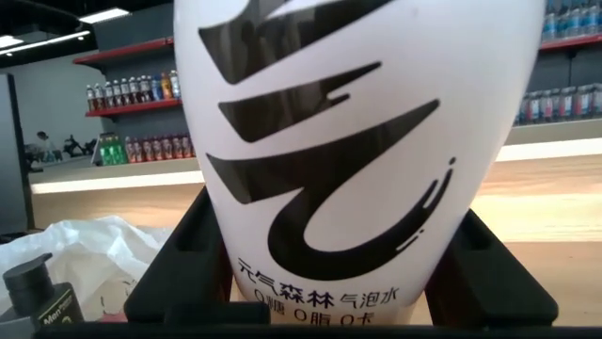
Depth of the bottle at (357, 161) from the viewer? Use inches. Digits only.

2.1

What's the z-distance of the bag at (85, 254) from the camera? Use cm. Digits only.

37.0

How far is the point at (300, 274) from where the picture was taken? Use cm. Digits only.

7.0

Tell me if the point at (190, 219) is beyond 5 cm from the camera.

Yes.

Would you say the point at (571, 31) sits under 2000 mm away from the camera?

Yes.

